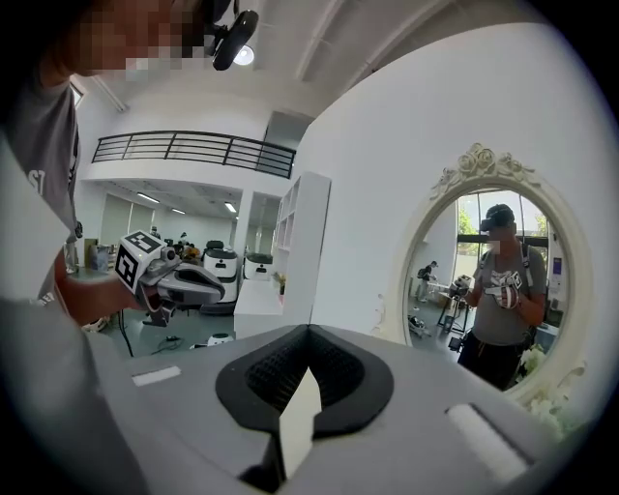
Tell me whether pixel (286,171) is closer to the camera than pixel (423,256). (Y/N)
N
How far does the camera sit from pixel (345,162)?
Somewhere near 93.3 cm.
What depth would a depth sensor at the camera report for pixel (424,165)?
Its depth is about 38.4 cm.
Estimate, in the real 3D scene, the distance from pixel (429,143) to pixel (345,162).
My estimate is 65.0 cm.
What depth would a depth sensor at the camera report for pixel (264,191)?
Close to 307.8 cm.
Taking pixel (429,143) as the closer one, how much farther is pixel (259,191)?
269.2 cm behind.
